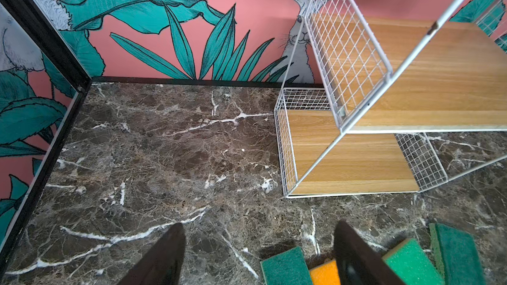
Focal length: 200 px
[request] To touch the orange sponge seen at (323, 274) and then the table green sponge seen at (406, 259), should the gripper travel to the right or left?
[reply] Right.
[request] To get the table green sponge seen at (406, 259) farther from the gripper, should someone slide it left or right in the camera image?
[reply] Right.
